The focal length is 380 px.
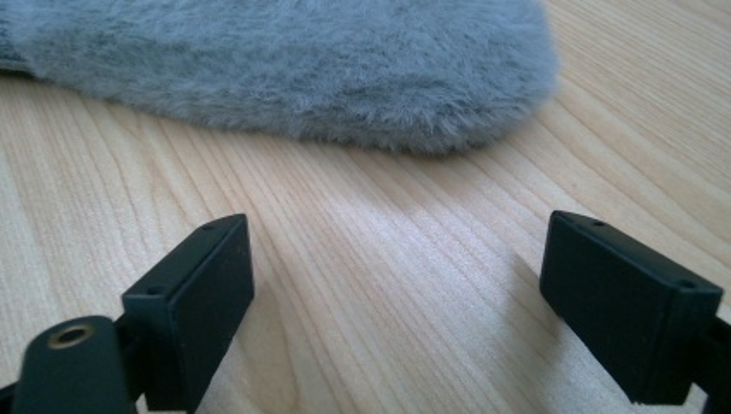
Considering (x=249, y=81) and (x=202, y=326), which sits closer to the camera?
(x=202, y=326)

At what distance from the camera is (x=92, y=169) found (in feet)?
0.40

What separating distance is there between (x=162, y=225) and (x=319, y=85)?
6.2 centimetres

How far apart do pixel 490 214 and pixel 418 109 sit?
0.04 meters

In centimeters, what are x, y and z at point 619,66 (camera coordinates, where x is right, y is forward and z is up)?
(9.9, 14.5, 5.5)

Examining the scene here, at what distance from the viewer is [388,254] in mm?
108

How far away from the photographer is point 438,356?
0.310 feet

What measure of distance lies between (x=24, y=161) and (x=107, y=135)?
0.084ft

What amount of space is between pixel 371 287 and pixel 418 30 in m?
0.07

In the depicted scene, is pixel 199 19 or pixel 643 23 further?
pixel 643 23

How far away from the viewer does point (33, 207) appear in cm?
11.4

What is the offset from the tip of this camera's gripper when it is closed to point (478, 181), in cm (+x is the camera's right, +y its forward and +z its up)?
(2.7, 0.7, 1.4)

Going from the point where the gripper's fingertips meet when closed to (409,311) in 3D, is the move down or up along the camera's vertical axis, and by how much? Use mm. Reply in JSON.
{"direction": "down", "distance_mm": 21}

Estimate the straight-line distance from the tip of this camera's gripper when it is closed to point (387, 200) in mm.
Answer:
9

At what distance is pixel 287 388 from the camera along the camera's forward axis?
9.0 cm

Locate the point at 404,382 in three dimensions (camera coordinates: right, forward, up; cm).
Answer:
(1.0, 9.1, -4.3)

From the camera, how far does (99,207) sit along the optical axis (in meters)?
0.11

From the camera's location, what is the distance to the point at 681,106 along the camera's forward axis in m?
0.14

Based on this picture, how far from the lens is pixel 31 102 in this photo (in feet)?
0.44

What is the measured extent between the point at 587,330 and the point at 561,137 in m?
0.08

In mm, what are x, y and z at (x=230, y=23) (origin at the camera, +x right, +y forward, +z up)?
(-40, 109, 54)

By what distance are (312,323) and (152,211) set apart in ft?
0.20

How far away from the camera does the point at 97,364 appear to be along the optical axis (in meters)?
0.05

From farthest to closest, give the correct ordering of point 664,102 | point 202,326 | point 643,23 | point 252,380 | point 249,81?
1. point 643,23
2. point 664,102
3. point 249,81
4. point 252,380
5. point 202,326

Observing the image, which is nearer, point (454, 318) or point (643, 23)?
point (454, 318)

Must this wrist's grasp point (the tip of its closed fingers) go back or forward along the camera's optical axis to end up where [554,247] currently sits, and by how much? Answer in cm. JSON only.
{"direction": "back", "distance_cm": 2.9}

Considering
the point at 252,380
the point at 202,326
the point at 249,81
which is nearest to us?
the point at 202,326
